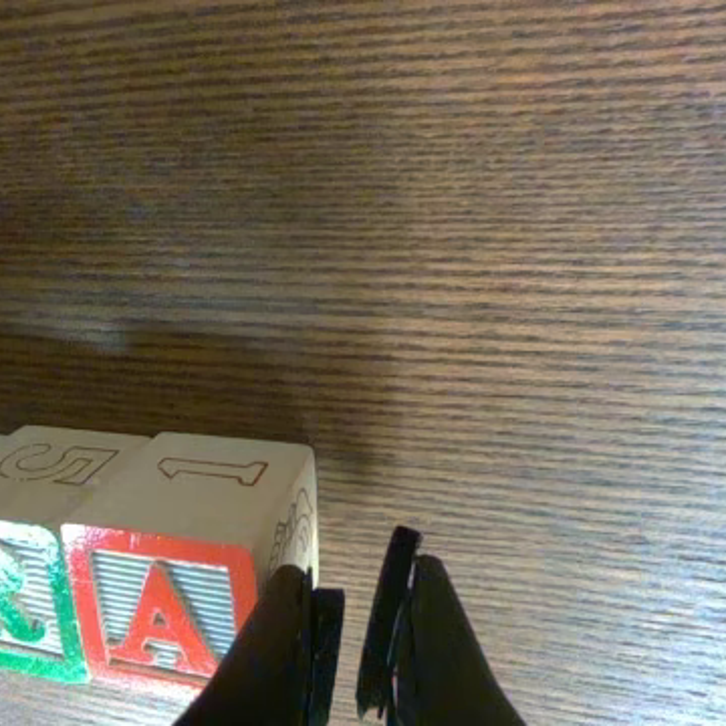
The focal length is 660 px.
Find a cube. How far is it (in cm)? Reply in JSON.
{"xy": [182, 535], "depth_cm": 9.2}
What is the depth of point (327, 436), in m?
0.113
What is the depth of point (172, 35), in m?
0.098
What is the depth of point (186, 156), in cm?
10.3
